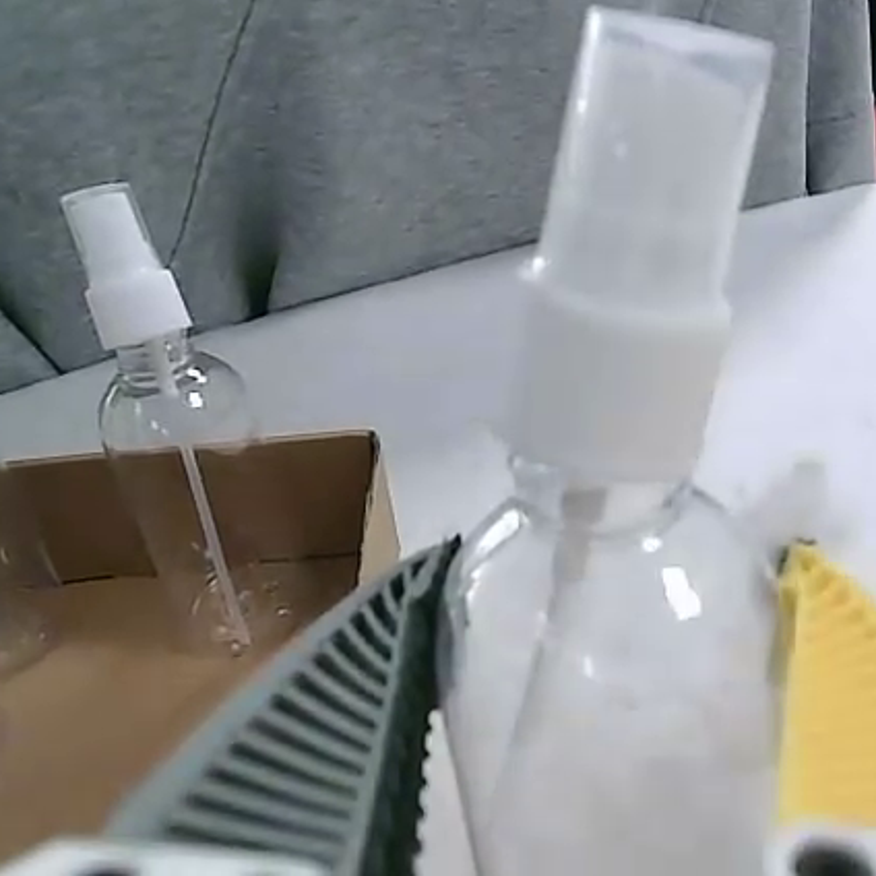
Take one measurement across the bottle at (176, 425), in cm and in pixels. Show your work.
Physical span ≈ 14.6 cm
Edge pixels: (102, 186), (246, 648)
Apparent span = √((246 − 102)² + (648 − 186)²) = 484 px
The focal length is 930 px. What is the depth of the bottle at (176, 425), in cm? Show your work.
Depth = focal length × physical span / apparent span = 930 × 14.6 / 484 = 28.1 cm
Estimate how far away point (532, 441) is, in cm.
10.2
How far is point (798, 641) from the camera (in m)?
0.106
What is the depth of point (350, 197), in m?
0.462
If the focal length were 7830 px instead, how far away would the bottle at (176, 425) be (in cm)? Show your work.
Depth = focal length × physical span / apparent span = 7830 × 14.6 / 484 = 236.2 cm
